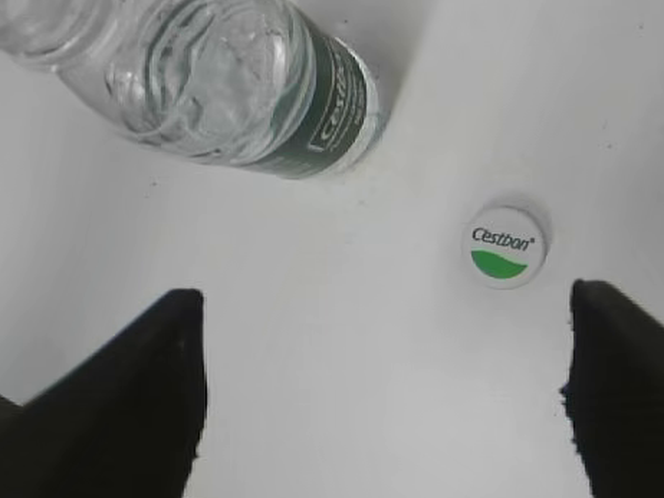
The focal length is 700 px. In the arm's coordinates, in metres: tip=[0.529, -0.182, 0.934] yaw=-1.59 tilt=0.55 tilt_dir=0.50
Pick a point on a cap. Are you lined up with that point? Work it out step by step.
Cap: at (506, 249)
Going straight down, the gripper lands at: (497, 277)
Offset right in the image ≈ 0.004 m
Offset up in the image ≈ 0.011 m
Image right, in the arm's axes = (cos(yaw), sin(yaw)) = (cos(-1.59), sin(-1.59)) = (-0.019, -1.000)
Image up, in the arm's axes = (-sin(yaw), cos(yaw)) = (1.000, -0.019)
Move = offset right × image right + offset up × image up = 0.004 × (-0.019, -1.000) + 0.011 × (1.000, -0.019) = (0.011, -0.004) m
Goal = tip + move = (0.529, -0.182) + (0.011, -0.004) = (0.540, -0.186) m
Length of the move = √(0.011² + (-0.004)²) = 0.012 m
Lined up (within 0.02 m)? 0.012 < 0.02, so yes
